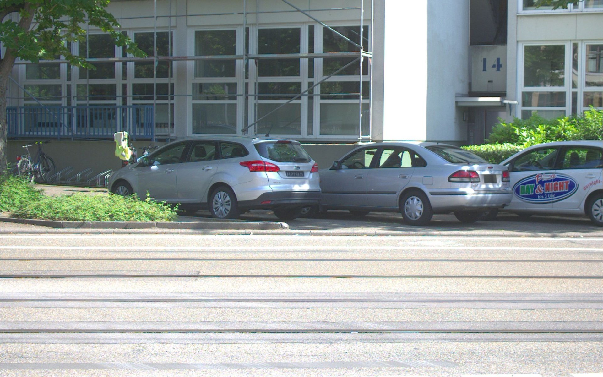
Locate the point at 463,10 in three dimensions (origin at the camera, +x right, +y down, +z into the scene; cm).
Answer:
(484, -511, 3169)

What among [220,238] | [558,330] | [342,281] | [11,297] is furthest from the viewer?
[220,238]

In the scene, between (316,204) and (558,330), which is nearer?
(558,330)

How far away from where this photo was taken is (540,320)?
896 cm

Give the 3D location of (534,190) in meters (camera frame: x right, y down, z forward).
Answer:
(4.19, 0.11, 19.18)

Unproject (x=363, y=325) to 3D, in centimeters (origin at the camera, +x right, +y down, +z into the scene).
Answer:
(51, 111, 857)

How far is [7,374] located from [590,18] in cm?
2678

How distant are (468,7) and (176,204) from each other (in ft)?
56.5

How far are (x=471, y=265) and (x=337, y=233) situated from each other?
441 cm

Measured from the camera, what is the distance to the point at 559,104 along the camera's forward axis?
34.7 meters

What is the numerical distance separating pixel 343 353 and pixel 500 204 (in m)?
10.9

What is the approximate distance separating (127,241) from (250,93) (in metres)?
13.2

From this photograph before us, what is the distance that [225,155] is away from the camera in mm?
18305

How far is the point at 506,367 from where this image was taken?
7222 millimetres

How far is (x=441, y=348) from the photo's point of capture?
7.85m

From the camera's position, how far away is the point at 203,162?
18753 mm

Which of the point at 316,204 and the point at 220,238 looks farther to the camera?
the point at 316,204

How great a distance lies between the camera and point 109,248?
1414cm

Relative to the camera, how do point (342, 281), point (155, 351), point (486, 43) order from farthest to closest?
point (486, 43) → point (342, 281) → point (155, 351)

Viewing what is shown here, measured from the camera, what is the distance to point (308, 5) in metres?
26.9

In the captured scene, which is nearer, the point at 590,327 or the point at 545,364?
the point at 545,364

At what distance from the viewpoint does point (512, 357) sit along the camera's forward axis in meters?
7.51

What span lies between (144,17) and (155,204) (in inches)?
497
